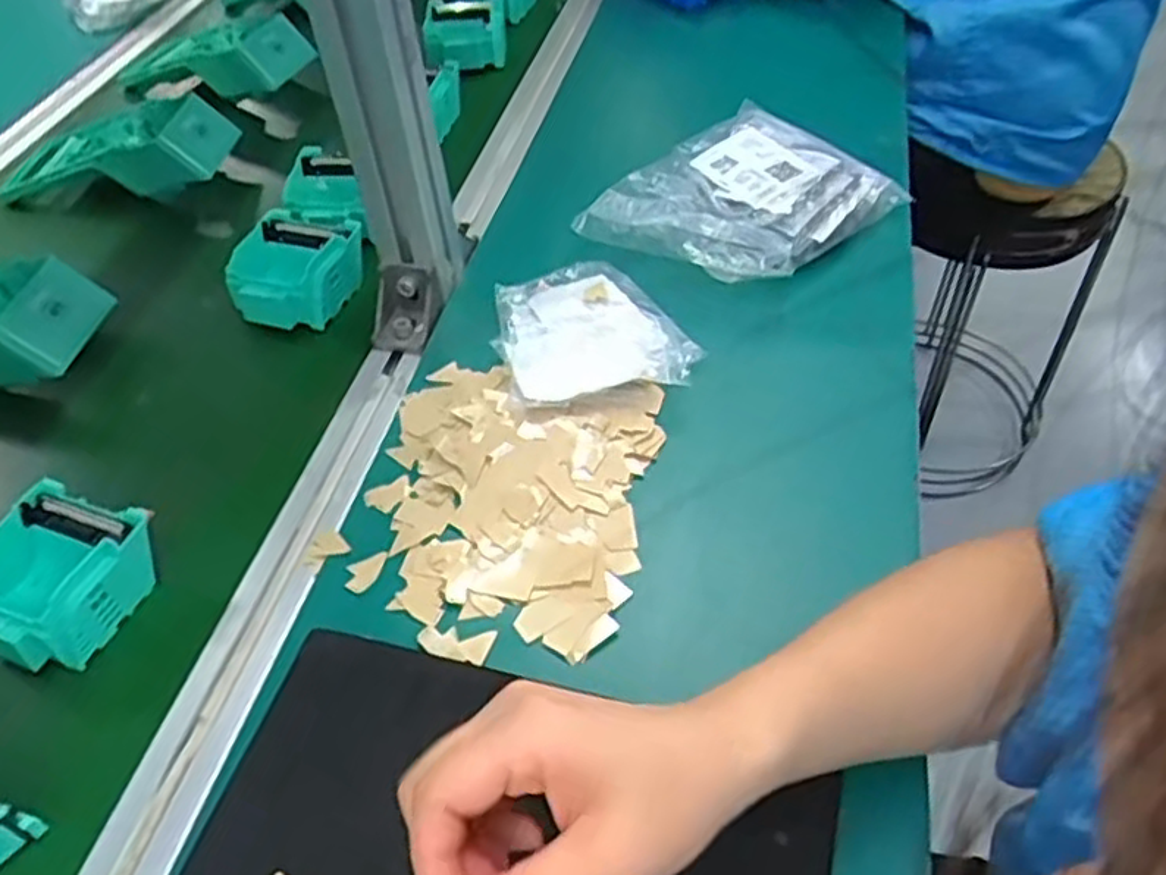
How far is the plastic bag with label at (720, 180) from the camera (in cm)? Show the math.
Endpoints: (573, 228), (908, 195)
Physical size ≈ 23.6 cm
Apparent size = sqrt((908 - 573)^2 + (228 - 195)^2) = 337 px
Focal length ≈ 880 px
Distance = focal length * physical size / apparent size = 880 * 23.6 / 337 = 61.6 cm
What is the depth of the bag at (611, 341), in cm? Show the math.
Endpoints: (511, 374), (699, 346)
Physical size ≈ 12.0 cm
Apparent size = sqrt((699 - 511)^2 + (374 - 346)^2) = 190 px
Distance = focal length * physical size / apparent size = 880 * 12.0 / 190 = 55.6 cm
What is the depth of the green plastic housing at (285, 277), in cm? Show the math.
Endpoints: (224, 272), (363, 271)
Physical size ≈ 9.6 cm
Apparent size = sqrt((363 - 224)^2 + (272 - 271)^2) = 139 px
Distance = focal length * physical size / apparent size = 880 * 9.6 / 139 = 60.8 cm
